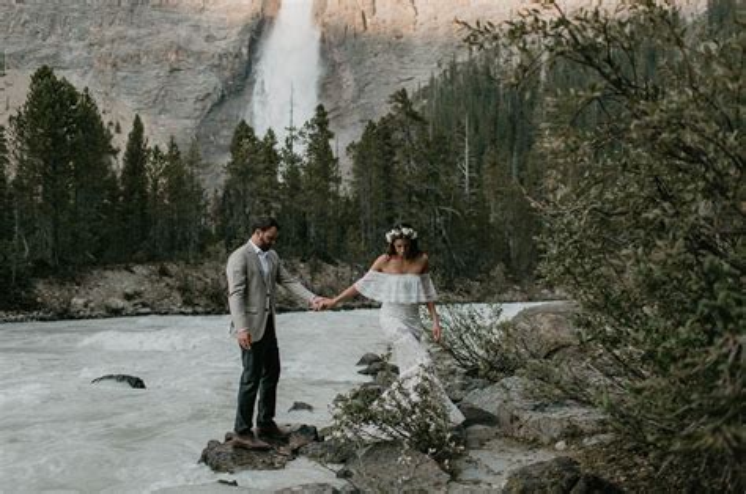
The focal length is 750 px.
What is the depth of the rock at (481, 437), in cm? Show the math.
Opposite edges: (464, 435), (498, 435)
True span ~ 39.2 cm
Apparent span = 498 - 464 = 34 px
Distance from the camera = focal length * true span / apparent span = 750 * 39.2 / 34 = 864.7 cm
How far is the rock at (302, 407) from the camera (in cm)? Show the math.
Opposite edges: (288, 408), (313, 408)
True span ~ 38.9 cm
Apparent span = 313 - 288 = 25 px
Distance from the camera = focal length * true span / apparent span = 750 * 38.9 / 25 = 1167.0 cm
